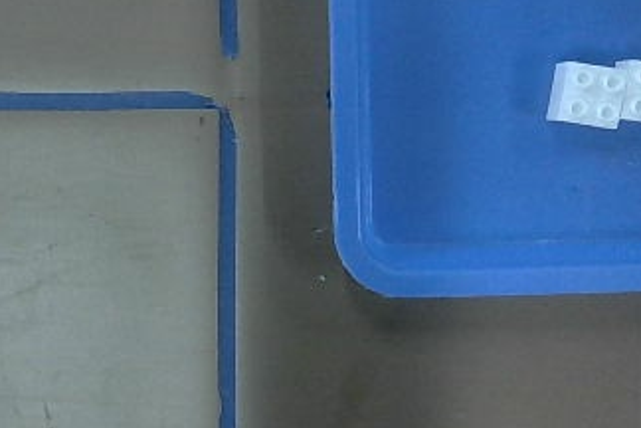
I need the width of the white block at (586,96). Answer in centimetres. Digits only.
3.6
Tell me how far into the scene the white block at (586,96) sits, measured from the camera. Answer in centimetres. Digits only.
49.1
